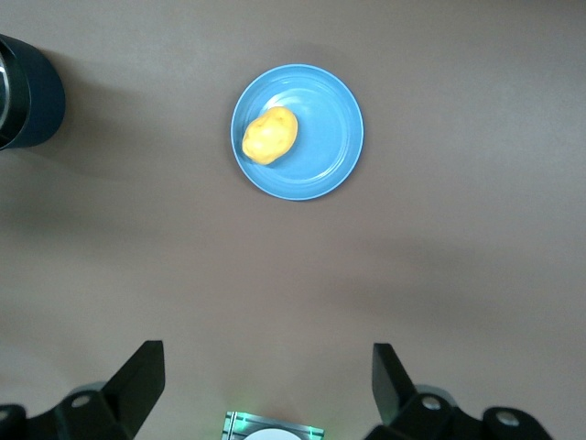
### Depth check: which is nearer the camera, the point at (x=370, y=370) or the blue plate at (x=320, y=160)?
The blue plate at (x=320, y=160).

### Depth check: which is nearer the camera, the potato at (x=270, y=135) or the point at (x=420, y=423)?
The point at (x=420, y=423).

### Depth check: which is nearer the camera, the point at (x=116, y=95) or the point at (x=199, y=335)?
The point at (x=116, y=95).

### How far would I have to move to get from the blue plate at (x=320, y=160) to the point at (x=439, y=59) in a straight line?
Around 229 mm.

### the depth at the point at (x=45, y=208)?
Around 592 mm.

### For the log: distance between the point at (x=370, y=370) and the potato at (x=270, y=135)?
Around 453 mm.

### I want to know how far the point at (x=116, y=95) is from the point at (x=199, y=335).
Around 424 mm.

